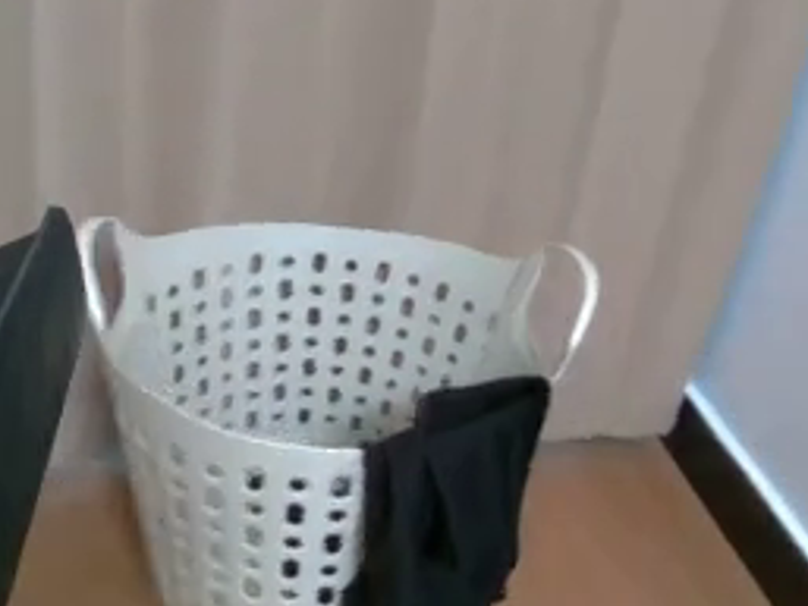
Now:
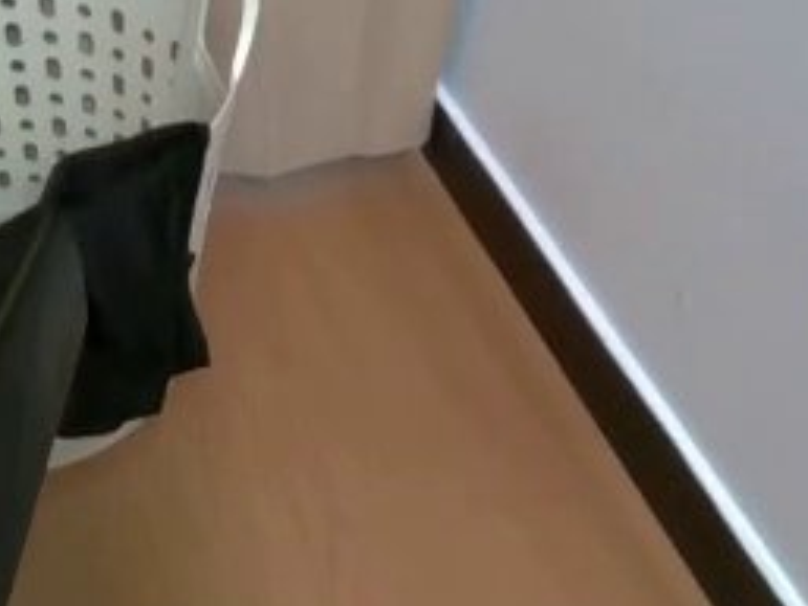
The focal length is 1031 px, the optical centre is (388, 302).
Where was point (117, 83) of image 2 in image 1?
[428, 343]
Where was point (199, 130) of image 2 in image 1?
[540, 384]
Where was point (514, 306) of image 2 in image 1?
[756, 597]
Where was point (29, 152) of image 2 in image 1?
[333, 395]
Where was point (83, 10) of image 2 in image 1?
[412, 280]
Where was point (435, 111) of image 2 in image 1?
[683, 406]
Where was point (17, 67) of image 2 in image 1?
[343, 320]
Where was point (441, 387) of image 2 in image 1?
out of view
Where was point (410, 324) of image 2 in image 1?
[657, 600]
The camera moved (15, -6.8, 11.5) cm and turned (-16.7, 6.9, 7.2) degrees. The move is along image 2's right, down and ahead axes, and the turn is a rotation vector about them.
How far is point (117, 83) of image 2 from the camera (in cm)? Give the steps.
In image 1: (428, 343)
Lens distortion: small
Without the rotation = (428, 343) rotated by (16.7, -6.9, -7.2) degrees = (288, 39)
Disparity in x = 288 - 117 = 171 px
Pixels from centre = 288 - 388 = -100 px
Depth = (focal length × move right - pixels from centre × move ahead) / disparity = (1031 × 15 - (-100) × 11.5) / 171 = (15465 - (-1150)) / 171 = 16615 / 171 = 97.2 cm
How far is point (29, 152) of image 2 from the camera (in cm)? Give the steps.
In image 1: (333, 395)
Lens distortion: small
Without the rotation = (333, 395) rotated by (16.7, -6.9, -7.2) degrees = (198, 106)
Disparity in x = 198 - 29 = 169 px
Pixels from centre = 198 - 388 = -190 px
Depth = (focal length × move right - pixels from centre × move ahead) / disparity = (1031 × 15 - (-190) × 11.5) / 169 = (15465 - (-2185)) / 169 = 17650 / 169 = 104.4 cm
